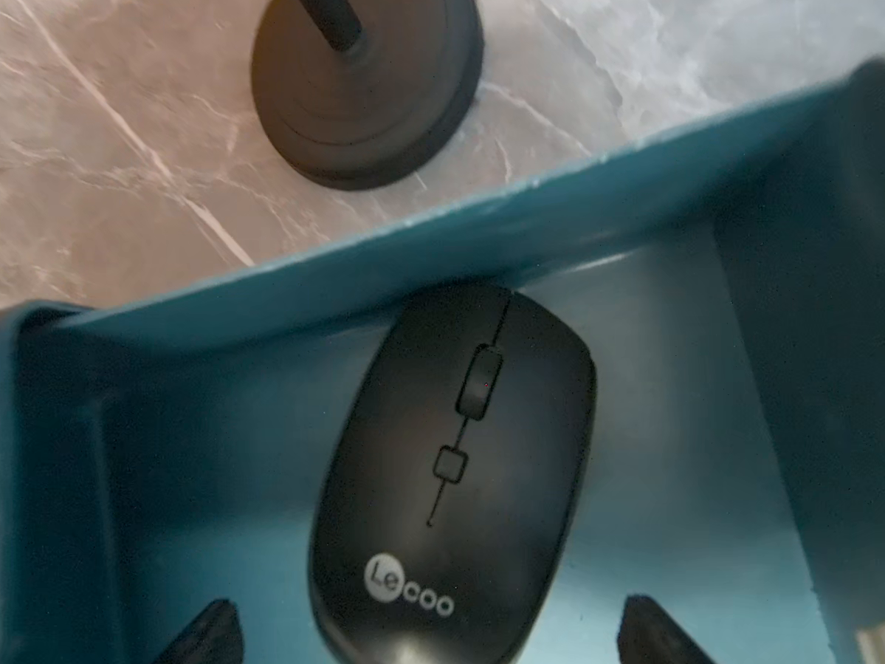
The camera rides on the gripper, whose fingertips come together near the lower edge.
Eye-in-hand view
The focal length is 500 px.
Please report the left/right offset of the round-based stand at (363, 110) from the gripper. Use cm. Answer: 3 cm to the left or so.
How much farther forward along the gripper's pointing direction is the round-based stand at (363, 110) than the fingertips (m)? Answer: I'd say 0.18 m.
